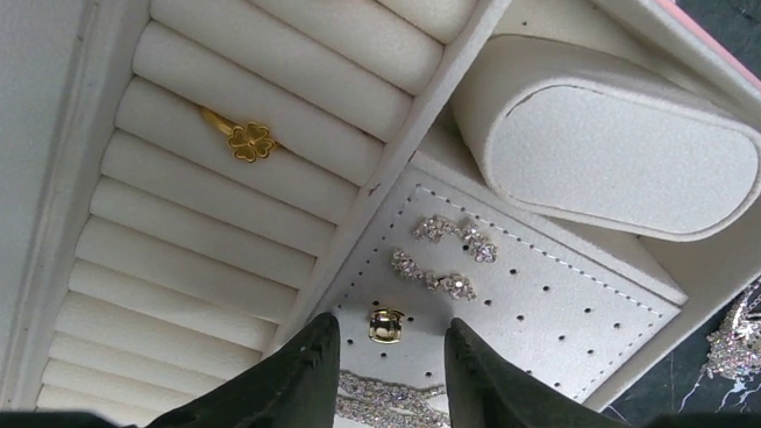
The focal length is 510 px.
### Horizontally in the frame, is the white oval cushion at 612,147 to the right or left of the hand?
right

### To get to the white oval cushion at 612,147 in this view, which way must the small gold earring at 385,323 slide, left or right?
right

